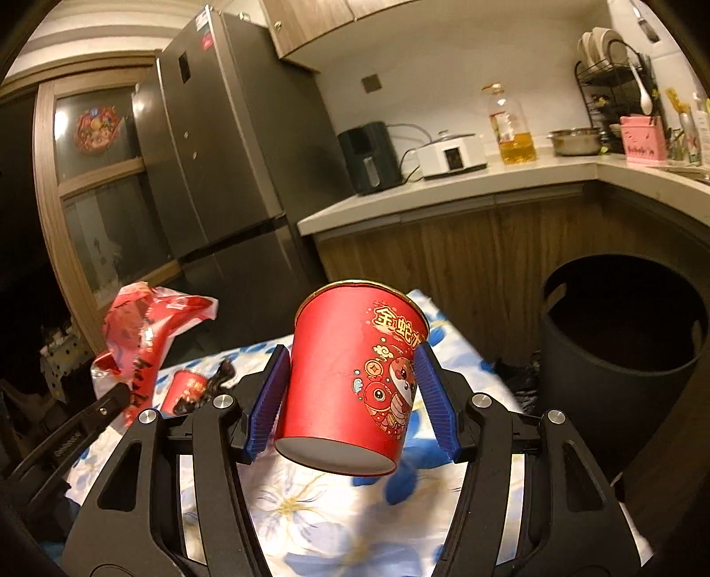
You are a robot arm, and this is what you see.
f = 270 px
Q: Less than 200 cm between the lens and the surface at x=187, y=345? Answer yes or no.
A: Yes
Q: Order the surface at x=445, y=260 and the surface at x=495, y=222 by distance to the camera: which is closest?
A: The surface at x=495, y=222
Q: Distance of the surface at x=131, y=211 relative to the surface at x=352, y=353?
A: 148 cm
